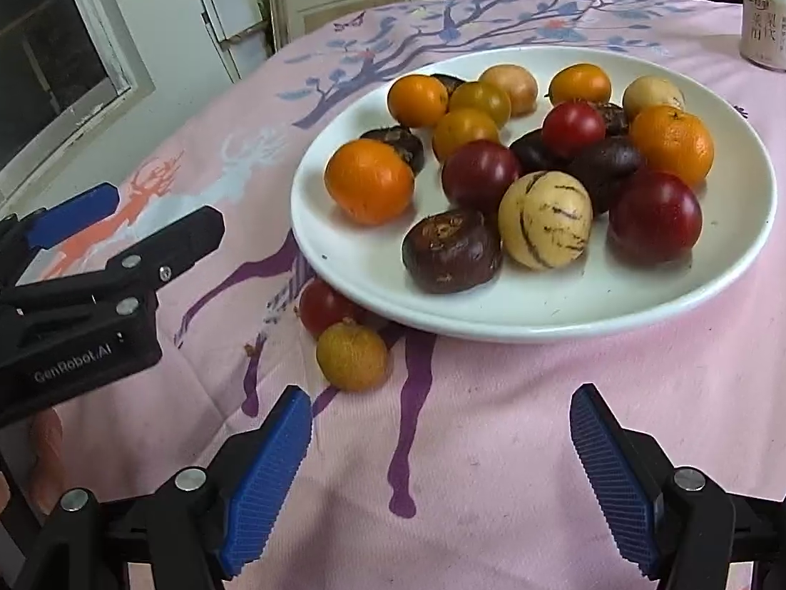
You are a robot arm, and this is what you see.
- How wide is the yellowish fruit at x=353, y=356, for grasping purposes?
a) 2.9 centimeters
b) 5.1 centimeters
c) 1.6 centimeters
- a
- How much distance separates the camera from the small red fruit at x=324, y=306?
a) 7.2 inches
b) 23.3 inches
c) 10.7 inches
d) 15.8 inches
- a
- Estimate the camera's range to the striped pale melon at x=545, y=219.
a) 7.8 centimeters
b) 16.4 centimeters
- b
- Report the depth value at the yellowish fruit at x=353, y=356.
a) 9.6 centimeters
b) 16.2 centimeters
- b
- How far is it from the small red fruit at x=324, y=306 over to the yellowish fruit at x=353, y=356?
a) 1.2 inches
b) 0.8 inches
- a
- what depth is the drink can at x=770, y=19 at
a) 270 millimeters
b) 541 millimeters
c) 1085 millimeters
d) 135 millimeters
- a
